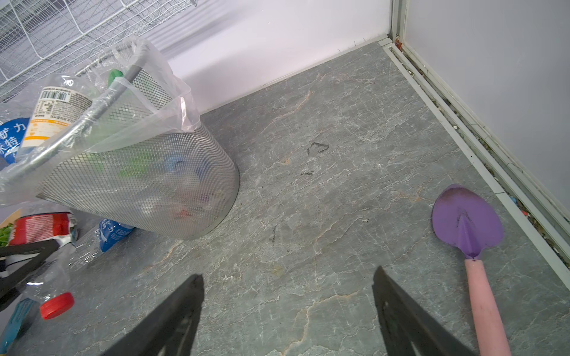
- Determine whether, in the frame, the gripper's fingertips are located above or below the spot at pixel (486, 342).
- Above
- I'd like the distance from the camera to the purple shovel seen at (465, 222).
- 266 millimeters
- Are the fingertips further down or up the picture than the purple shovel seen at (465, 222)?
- Down
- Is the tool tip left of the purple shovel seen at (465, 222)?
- Yep
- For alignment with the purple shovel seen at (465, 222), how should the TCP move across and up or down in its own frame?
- Right 239 millimeters, down 89 millimeters
